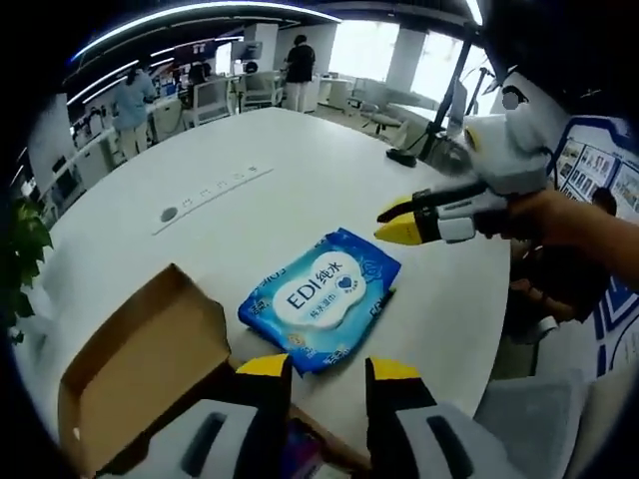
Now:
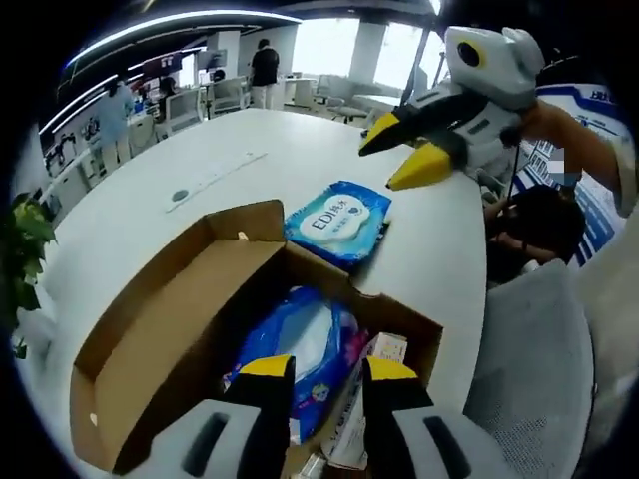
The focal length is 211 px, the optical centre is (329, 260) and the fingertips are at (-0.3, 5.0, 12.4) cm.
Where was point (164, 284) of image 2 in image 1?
[135, 331]
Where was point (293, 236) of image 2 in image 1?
[262, 310]
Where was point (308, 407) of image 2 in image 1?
out of view
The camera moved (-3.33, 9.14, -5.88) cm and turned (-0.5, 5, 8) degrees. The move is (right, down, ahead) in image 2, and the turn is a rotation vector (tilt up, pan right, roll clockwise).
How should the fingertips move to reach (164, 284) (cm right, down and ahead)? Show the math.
Match in image 1: (135, 331)
Lens distortion: too large to triangulate
Depth by eye ~ 20.5 cm
Right of the camera ~ -21.0 cm
Down from the camera ~ 3.1 cm
Offset = (right, down, depth) - fingertips = (-21.0, 3.1, 20.5) - (-0.3, 5.0, 12.4) = (-20.7, -1.9, 8.1) cm
Is that point where the fingertips would close? no
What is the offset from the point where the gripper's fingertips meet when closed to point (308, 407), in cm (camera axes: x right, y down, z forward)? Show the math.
Match in image 1: out of view, so can't triangulate
Depth by eye ~ 13.7 cm
Right of the camera ~ -1.7 cm
Down from the camera ~ 11.7 cm
Offset = (right, down, depth) - fingertips = (-1.7, 11.7, 13.7) - (-0.3, 5.0, 12.4) = (-1.4, 6.7, 1.3) cm
Is that point where the fingertips would close? no
